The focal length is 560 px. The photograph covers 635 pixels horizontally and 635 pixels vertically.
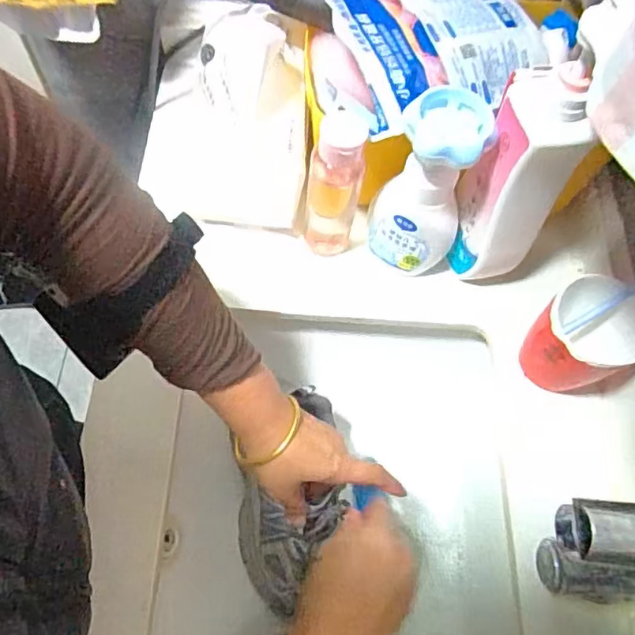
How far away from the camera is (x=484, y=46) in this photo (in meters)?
0.480

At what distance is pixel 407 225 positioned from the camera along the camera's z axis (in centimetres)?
50.4

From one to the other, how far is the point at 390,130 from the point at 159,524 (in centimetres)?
37.3

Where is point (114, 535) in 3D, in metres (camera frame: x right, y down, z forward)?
(-0.161, 0.172, 0.442)

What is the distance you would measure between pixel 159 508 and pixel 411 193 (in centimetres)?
33.8

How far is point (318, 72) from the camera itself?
53.2 cm

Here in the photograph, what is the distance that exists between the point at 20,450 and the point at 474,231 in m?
0.408

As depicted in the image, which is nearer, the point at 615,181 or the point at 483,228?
the point at 483,228

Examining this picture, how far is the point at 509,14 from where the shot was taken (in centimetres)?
50.8

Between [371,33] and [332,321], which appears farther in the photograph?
[332,321]

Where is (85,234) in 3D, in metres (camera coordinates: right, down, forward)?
(-0.123, -0.044, 0.295)

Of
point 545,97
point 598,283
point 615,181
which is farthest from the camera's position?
point 615,181

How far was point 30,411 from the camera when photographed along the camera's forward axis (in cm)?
23.5

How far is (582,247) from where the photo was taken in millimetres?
580

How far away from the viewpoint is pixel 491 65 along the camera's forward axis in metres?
0.487

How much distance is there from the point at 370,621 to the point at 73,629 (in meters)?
0.166

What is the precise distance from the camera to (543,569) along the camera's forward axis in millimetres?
422

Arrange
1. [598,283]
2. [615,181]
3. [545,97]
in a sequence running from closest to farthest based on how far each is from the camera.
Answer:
[545,97] → [598,283] → [615,181]

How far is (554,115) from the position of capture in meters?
0.396

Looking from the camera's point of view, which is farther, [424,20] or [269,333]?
[269,333]

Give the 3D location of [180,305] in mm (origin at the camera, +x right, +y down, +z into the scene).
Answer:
(-83, -7, 337)

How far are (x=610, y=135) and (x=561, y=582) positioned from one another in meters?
0.314

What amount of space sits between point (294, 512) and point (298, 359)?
0.180 meters
